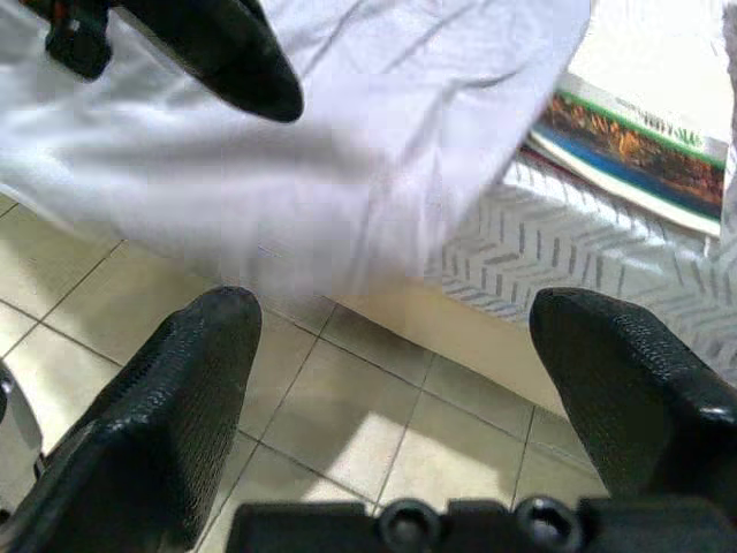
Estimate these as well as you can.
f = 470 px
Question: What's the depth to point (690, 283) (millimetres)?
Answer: roughly 421 mm

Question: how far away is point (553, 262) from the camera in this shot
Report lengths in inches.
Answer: roughly 17.7 in

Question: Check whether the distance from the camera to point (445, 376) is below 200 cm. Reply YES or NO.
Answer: YES

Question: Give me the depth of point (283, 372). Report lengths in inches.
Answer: roughly 28.7 in

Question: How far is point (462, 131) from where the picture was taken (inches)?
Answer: roughly 16.3 in

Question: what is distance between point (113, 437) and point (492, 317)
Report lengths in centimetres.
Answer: roughly 51.0 cm

